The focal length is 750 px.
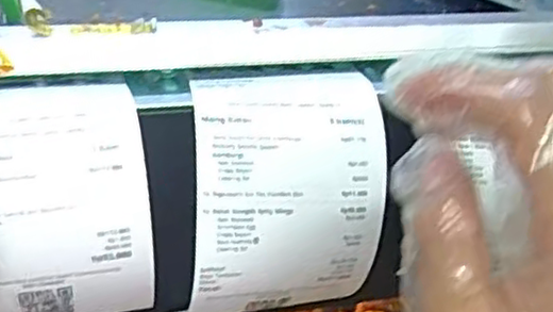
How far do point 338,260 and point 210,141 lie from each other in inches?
2.92

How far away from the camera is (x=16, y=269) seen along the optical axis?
0.279 meters

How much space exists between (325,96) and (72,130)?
0.103m

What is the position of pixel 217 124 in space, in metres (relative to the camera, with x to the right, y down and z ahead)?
(-0.023, -0.013, 0.297)

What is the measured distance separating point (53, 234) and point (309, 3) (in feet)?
1.327

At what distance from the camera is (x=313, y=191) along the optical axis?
0.983 ft

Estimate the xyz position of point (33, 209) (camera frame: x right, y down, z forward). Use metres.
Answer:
(-0.089, 0.019, 0.274)

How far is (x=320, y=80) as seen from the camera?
322mm

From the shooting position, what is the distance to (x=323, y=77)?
12.74 inches

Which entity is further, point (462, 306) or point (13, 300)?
point (13, 300)

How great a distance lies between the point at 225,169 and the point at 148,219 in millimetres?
36

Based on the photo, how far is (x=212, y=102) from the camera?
30.3 centimetres

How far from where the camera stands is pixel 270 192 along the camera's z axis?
0.971 ft

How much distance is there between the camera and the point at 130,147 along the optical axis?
11.24 inches

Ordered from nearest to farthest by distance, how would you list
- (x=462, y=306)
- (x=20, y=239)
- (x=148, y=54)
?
(x=462, y=306)
(x=20, y=239)
(x=148, y=54)

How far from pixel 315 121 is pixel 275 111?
1.7 centimetres

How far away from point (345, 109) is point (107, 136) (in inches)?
3.81

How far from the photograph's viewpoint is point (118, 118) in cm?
28.9

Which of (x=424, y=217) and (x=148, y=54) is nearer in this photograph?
(x=424, y=217)

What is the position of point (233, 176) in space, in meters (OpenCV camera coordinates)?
(-0.017, 0.008, 0.293)

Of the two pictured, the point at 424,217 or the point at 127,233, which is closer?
the point at 424,217

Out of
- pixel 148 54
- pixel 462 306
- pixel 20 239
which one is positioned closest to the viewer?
pixel 462 306

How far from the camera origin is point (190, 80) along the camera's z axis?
32.0 centimetres
